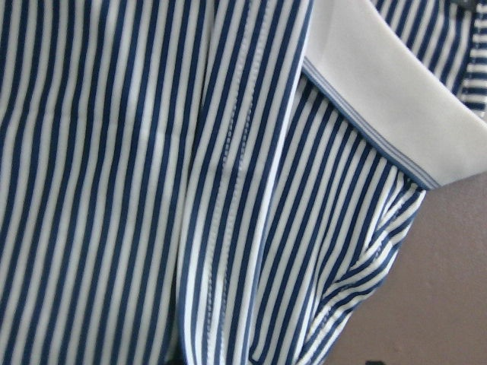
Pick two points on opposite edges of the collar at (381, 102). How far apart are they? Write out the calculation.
Actual size ≈ 4.0 cm
Endpoints: (356, 127), (422, 64)
Apparent size = √((422 − 356)² + (127 − 64)²) = 91 px
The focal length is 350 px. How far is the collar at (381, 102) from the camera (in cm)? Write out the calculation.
Distance = focal length × actual size ÷ apparent size = 350 × 4.0 ÷ 91 = 15.4 cm
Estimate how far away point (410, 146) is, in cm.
15.6
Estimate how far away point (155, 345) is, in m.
0.14
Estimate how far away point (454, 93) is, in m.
0.16
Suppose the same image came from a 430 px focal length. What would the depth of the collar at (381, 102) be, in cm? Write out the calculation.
Distance = focal length × actual size ÷ apparent size = 430 × 4.0 ÷ 91 = 18.9 cm
